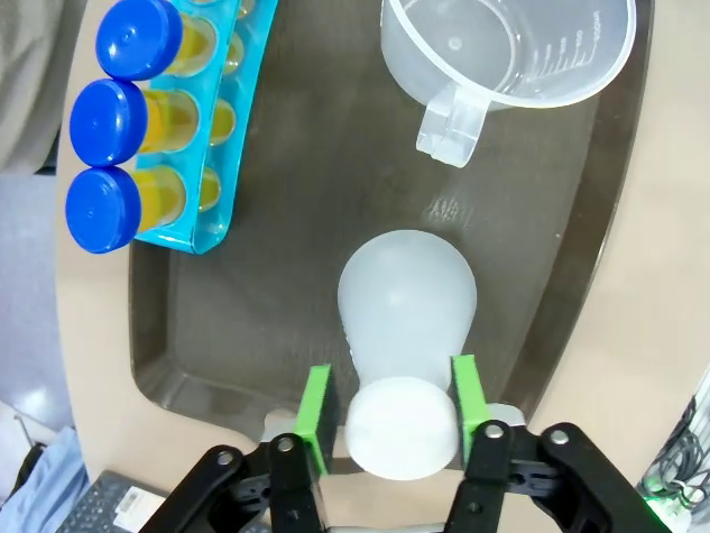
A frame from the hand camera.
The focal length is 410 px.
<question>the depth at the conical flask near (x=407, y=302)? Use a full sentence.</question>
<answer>Measured from the camera, the conical flask near (x=407, y=302) is 18.0 cm away.</answer>
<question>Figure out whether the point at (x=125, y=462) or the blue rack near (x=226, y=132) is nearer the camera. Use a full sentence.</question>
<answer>Of the blue rack near (x=226, y=132) and the point at (x=125, y=462), the one in front from the camera's view is the blue rack near (x=226, y=132).</answer>
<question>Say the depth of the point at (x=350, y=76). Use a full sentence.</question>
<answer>The distance from the camera to the point at (x=350, y=76) is 22.2 cm.</answer>
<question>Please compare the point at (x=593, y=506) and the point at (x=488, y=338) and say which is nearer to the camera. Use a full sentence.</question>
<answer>From the camera's viewpoint, the closer of the point at (x=593, y=506) and the point at (x=488, y=338) is the point at (x=593, y=506).</answer>
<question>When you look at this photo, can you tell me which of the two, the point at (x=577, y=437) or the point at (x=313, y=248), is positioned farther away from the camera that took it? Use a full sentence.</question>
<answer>Between the point at (x=313, y=248) and the point at (x=577, y=437), the one that lies farther from the camera is the point at (x=313, y=248).</answer>
